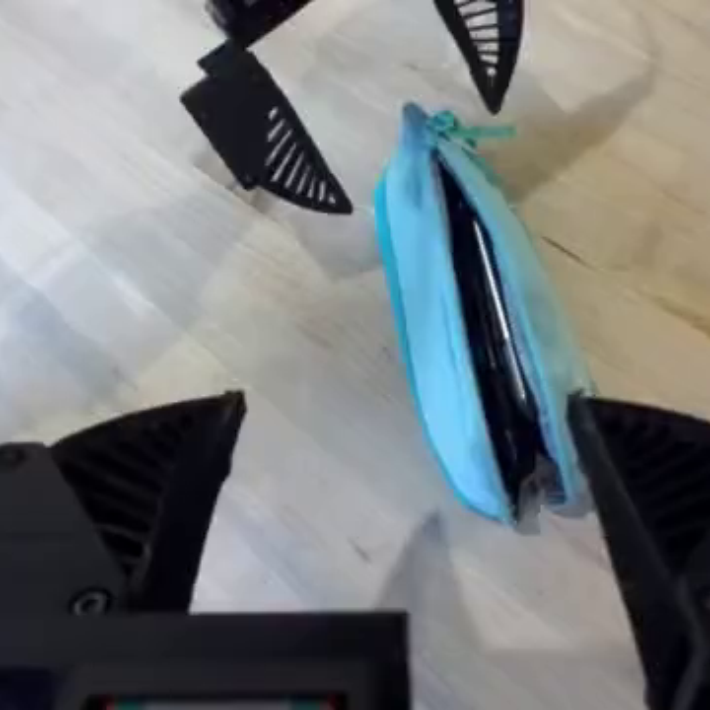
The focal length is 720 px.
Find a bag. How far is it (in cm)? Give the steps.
Position in the image: (494, 357)
Opposite edges: (402, 115), (541, 497)
Apparent size = sqrt((541 - 402)^2 + (497 - 115)^2) = 407 px
Physical size ≈ 21.1 cm
Distance = focal length * physical size / apparent size = 720 * 21.1 / 407 = 37.3 cm
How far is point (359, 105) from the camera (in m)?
0.50
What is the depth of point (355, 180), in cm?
47.7
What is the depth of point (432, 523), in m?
0.39
